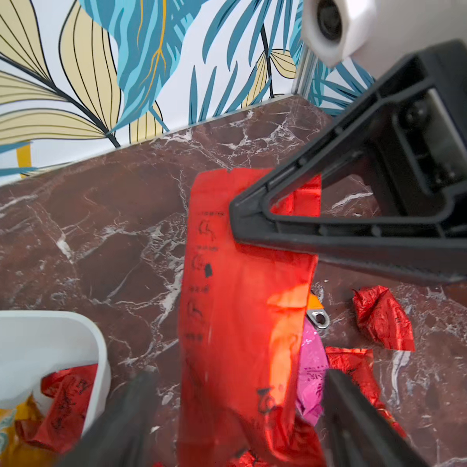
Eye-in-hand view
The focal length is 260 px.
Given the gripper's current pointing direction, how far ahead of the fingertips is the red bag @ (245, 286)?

Roughly 0.4 in.

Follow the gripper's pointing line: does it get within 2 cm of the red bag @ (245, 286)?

Nope

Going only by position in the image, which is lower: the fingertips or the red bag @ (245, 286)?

The fingertips.

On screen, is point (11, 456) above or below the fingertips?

Below.

